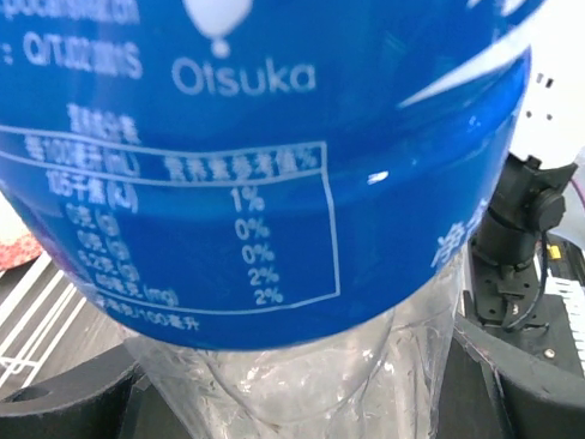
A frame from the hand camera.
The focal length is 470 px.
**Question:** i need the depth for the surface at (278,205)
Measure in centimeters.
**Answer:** The camera is 5.1 centimeters from the surface at (278,205).

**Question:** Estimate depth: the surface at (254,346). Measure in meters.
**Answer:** It's about 0.064 meters away.

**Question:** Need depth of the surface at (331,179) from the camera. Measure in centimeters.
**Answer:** 5.0 centimeters or so.

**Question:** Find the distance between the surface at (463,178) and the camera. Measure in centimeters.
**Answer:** 5.6 centimeters or so.

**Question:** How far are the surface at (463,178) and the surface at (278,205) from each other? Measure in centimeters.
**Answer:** Roughly 2.3 centimeters in a straight line.

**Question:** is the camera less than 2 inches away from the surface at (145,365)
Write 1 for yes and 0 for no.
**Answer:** 0

